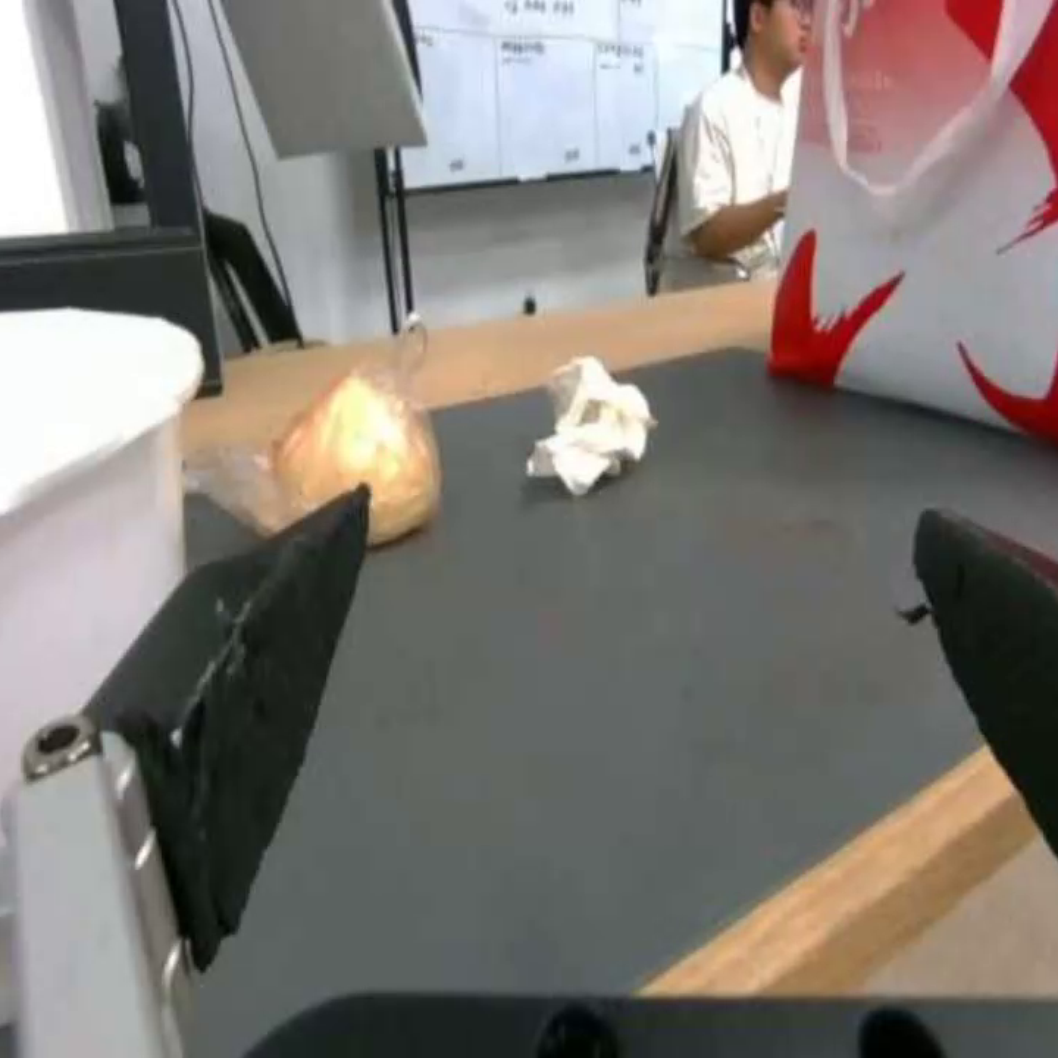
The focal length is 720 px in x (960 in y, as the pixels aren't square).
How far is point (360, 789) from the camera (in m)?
0.213
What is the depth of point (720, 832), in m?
0.195
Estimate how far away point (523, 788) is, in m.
0.211
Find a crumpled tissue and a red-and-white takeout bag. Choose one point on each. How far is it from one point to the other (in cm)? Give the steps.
Crumpled tissue: at (594, 425), depth ≈ 39.3 cm
Red-and-white takeout bag: at (1057, 222), depth ≈ 36.2 cm
Difference across the image ≈ 24.8 cm
Depth difference = 39.3 - 36.2 = 3.1 cm
Distance = sqrt(difference across the image^2 + depth difference^2) = sqrt(24.8^2 + 3.1^2) = 25.0 cm
